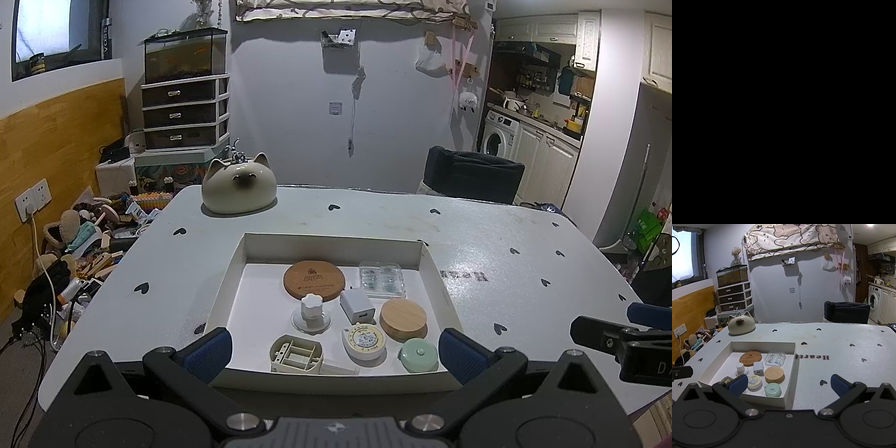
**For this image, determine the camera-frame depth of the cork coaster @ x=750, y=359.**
515 millimetres

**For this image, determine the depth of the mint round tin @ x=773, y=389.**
359 millimetres

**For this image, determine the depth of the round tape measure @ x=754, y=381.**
387 millimetres

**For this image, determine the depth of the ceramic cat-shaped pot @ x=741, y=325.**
733 millimetres

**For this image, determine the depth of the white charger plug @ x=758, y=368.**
436 millimetres

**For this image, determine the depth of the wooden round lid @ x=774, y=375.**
408 millimetres

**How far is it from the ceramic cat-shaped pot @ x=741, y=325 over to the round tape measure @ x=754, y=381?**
435 millimetres

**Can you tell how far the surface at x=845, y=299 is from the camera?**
1213 millimetres

